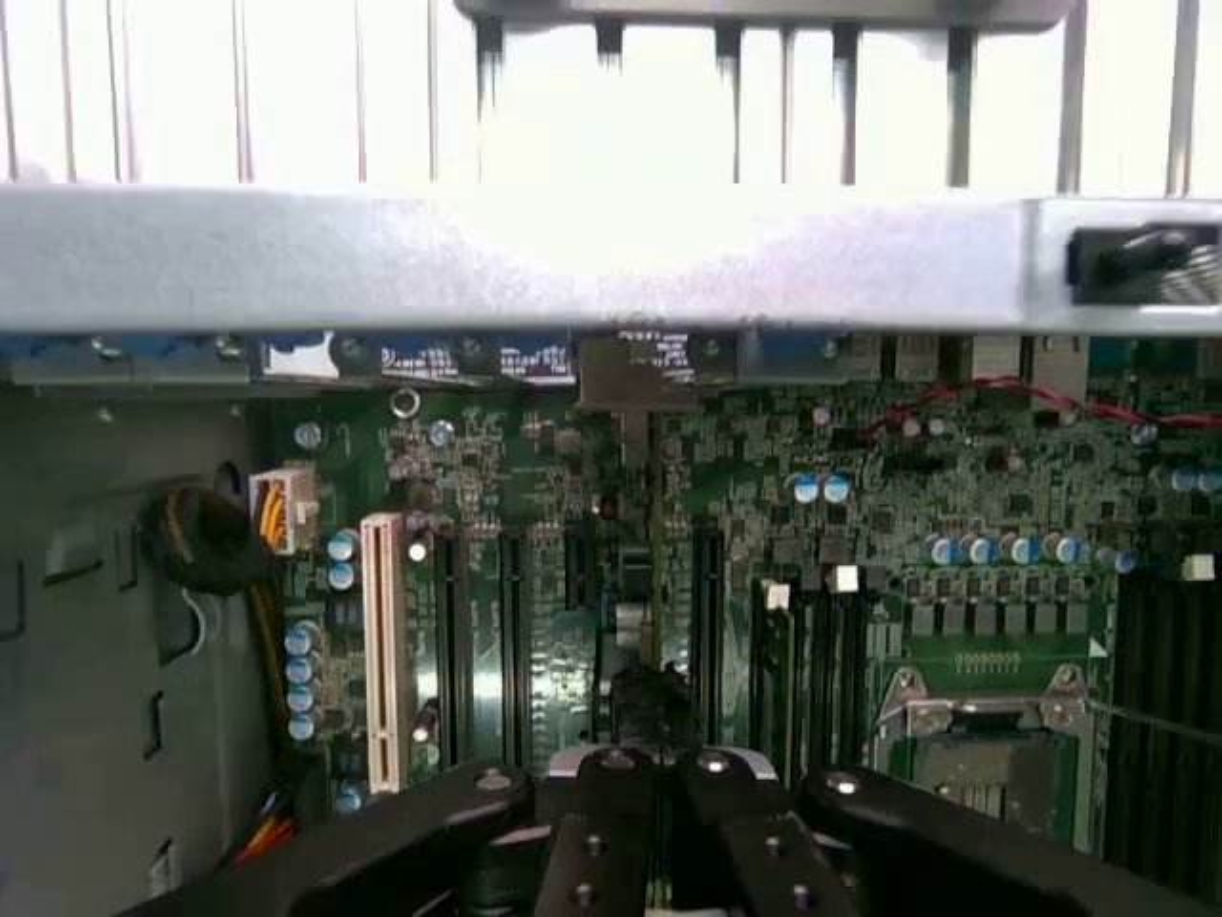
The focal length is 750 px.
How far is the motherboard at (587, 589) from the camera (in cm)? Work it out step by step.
True size ≈ 27.3 cm
Opposite edges: (285, 587), (1118, 594)
Size in the image = √((1118 − 285)² + (594 − 587)²) = 833 px
Depth = focal length × true size ÷ size in the image = 750 × 27.3 ÷ 833 = 24.6 cm
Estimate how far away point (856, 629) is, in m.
0.24
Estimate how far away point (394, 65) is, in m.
0.24
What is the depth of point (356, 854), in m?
0.08
